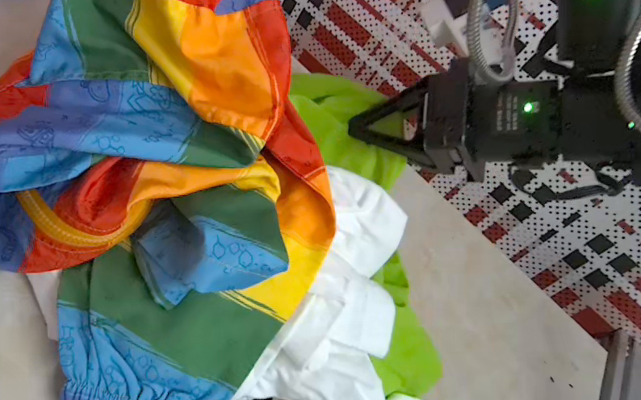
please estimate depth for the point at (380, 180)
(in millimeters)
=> 505
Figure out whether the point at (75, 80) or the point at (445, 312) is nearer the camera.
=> point at (75, 80)
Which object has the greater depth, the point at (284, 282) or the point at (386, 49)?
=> point at (386, 49)
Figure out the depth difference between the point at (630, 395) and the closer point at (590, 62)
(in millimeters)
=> 284
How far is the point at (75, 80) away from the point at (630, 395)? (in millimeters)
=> 670
